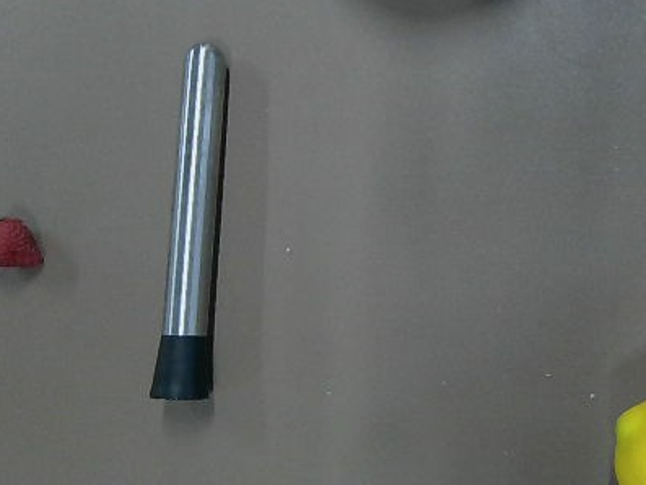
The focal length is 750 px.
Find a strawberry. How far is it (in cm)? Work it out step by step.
Location: (5, 243)
Edges: (8, 218), (8, 266)
Apparent size = 266 − 218 = 48 px
Physical size ≈ 2.8 cm
Distance from the camera = focal length × physical size / apparent size = 750 × 2.8 / 48 = 43.8 cm
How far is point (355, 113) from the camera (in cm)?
43.4
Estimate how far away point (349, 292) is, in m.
0.422
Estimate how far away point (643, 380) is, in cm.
38.2
